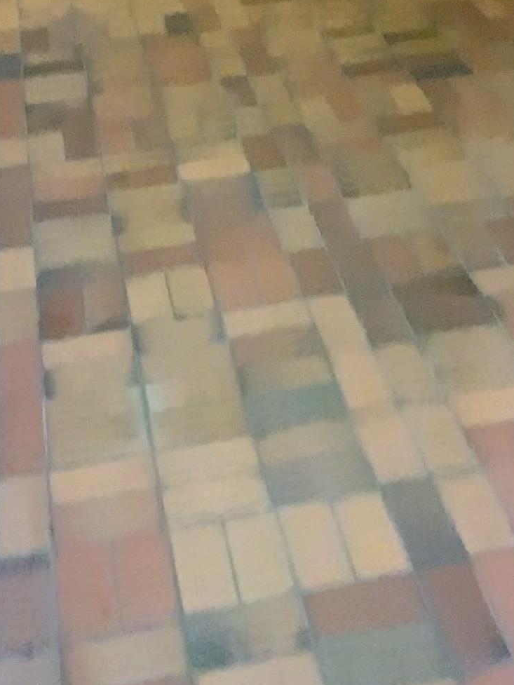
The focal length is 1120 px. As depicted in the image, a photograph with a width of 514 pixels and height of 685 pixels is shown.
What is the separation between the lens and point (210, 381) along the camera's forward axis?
236 cm

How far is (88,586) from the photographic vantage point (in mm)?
1952

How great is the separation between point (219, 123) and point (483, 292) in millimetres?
1060

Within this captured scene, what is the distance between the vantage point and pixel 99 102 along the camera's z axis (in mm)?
3358

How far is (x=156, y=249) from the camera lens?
8.98 feet

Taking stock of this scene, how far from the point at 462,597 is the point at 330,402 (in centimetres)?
53

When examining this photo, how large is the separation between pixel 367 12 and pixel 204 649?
259cm

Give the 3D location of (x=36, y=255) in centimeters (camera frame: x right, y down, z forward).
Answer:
(-54, -21, 274)

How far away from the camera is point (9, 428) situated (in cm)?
227

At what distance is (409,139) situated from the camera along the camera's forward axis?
3.11 meters

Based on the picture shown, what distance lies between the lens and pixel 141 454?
220 cm

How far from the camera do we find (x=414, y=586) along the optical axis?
192 cm

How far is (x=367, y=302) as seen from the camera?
2540 millimetres

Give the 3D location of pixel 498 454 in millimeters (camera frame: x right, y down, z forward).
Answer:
(461, 213, 2150)

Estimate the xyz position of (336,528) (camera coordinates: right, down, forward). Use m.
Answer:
(0.14, 0.33, 2.03)
